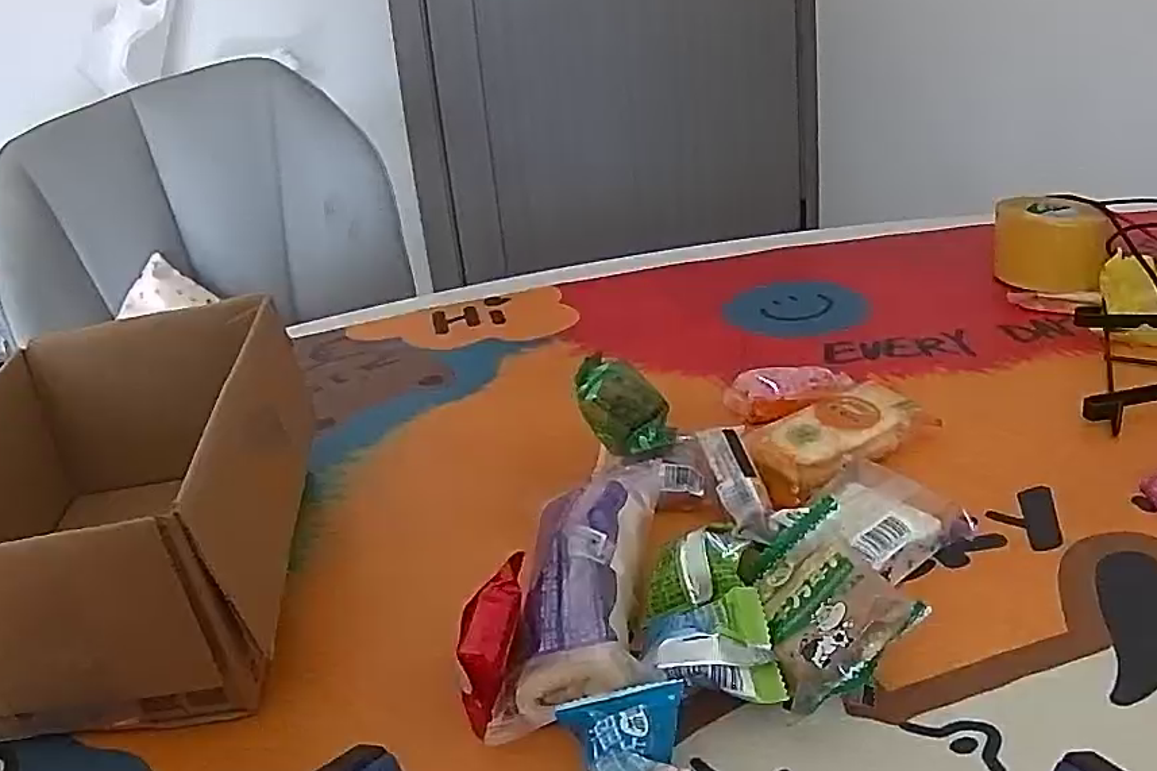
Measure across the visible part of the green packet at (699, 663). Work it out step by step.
Real size ≈ 4.1 cm
Edge pixels: (662, 676), (769, 640)
Apparent size = √((769 − 662)² + (676 − 640)²) = 113 px
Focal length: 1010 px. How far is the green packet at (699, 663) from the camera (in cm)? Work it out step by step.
Depth = focal length × real size ÷ apparent size = 1010 × 4.1 ÷ 113 = 36.6 cm
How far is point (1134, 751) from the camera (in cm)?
33.0
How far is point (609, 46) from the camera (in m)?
1.917
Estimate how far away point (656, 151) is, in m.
2.073
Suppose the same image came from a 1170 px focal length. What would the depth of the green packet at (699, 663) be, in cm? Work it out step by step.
Depth = focal length × real size ÷ apparent size = 1170 × 4.1 ÷ 113 = 42.5 cm
